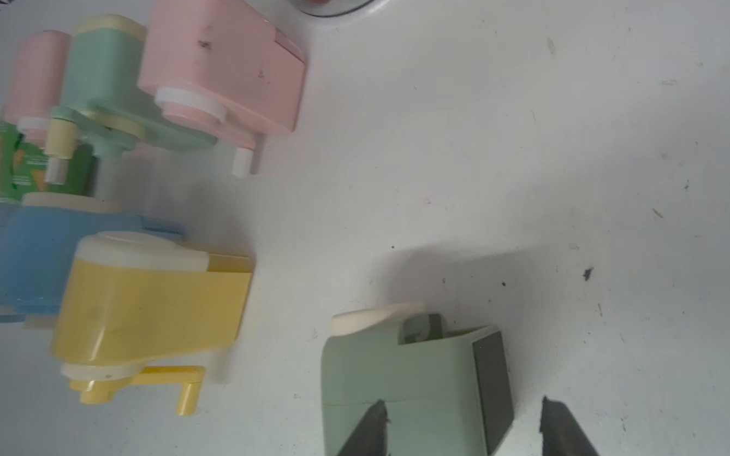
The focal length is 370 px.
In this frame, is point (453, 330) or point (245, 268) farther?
point (245, 268)

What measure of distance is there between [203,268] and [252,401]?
87 millimetres

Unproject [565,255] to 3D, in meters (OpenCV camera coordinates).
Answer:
(0.102, 0.013, 0.172)

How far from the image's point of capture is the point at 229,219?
299 millimetres

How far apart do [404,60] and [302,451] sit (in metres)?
0.238

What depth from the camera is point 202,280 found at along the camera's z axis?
0.847 feet

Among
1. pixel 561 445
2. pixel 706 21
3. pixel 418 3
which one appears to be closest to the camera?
pixel 561 445

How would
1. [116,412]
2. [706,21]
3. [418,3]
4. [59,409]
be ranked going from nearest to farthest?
[706,21] < [418,3] < [116,412] < [59,409]

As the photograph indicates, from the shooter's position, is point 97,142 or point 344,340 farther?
point 97,142

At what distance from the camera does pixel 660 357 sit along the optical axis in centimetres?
14.7

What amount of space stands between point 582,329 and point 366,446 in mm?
135

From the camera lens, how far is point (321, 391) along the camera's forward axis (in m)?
0.172

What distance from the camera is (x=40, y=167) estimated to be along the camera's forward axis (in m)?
0.373

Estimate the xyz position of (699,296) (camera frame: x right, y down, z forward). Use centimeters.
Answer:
(14.8, 2.9, 14.1)

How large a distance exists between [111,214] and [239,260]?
0.117 m

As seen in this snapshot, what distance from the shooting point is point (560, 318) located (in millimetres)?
171

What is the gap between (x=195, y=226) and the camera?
317mm

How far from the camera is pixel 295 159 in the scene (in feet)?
0.898

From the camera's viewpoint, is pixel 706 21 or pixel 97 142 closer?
pixel 706 21

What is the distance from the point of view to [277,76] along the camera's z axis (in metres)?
0.262

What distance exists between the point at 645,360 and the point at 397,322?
11.4 centimetres

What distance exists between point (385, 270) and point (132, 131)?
20.2 cm

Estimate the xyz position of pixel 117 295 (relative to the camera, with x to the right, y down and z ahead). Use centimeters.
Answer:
(-13.2, 3.3, 23.2)
